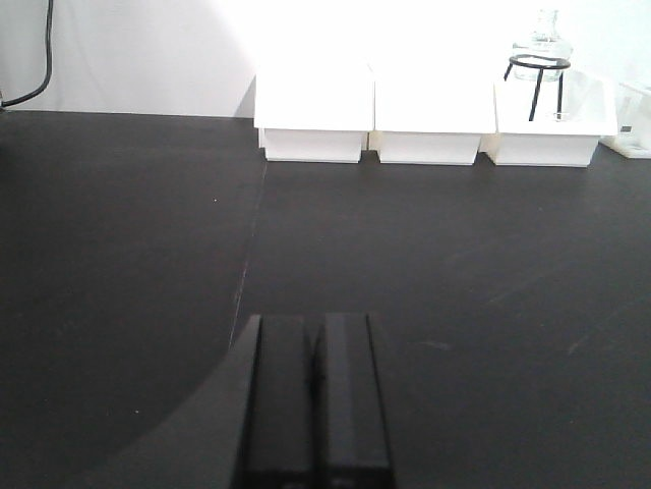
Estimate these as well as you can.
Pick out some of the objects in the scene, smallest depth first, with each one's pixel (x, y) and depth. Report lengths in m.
- black metal tripod stand: [548, 63]; 0.655 m
- clear glass bottle: [545, 41]; 0.665 m
- white plastic bin: [588, 114]; 0.687 m
- white plastic bin: [633, 140]; 0.754 m

